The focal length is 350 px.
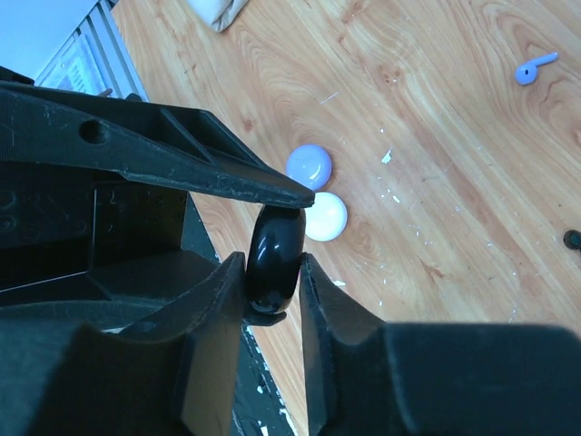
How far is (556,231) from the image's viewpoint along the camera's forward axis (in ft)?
0.915

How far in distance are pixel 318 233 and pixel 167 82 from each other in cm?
32.3

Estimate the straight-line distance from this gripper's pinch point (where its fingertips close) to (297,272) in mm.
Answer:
19

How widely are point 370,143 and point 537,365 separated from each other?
0.340 m

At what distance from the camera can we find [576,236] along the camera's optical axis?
0.866ft

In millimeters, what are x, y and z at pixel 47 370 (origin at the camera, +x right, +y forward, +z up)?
(-22, 32, -14)

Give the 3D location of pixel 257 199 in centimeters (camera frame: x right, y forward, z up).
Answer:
(-1.1, 13.1, 0.6)

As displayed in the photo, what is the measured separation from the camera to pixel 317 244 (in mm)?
372

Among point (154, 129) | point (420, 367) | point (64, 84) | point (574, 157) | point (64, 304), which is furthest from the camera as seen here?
point (64, 84)

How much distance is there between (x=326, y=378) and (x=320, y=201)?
0.304 meters

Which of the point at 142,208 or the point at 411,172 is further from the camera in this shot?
the point at 411,172

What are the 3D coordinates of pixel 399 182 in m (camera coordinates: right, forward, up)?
(0.107, 0.338, 0.032)

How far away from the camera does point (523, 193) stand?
0.957 feet

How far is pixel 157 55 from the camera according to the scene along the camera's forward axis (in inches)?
20.19

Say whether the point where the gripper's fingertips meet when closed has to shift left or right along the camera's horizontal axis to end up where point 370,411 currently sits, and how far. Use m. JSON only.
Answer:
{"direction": "right", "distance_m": 0.016}

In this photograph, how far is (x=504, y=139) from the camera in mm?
301

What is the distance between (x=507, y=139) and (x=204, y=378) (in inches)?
12.68

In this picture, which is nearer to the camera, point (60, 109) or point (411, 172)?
point (60, 109)

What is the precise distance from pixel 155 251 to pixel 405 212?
0.769 ft

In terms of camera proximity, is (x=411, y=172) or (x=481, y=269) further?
(x=411, y=172)

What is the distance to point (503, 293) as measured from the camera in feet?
0.957

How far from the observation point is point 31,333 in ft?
0.110

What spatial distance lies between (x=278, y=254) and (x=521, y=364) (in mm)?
99

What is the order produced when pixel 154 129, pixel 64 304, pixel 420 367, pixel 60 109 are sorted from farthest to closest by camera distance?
1. pixel 154 129
2. pixel 64 304
3. pixel 60 109
4. pixel 420 367

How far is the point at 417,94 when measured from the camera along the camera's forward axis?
1.110 feet

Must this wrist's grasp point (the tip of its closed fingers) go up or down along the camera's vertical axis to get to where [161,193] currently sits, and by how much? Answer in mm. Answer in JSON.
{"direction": "up", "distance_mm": 30}

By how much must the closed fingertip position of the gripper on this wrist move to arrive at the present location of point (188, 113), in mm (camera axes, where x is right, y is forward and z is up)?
(-41, 19, 68)
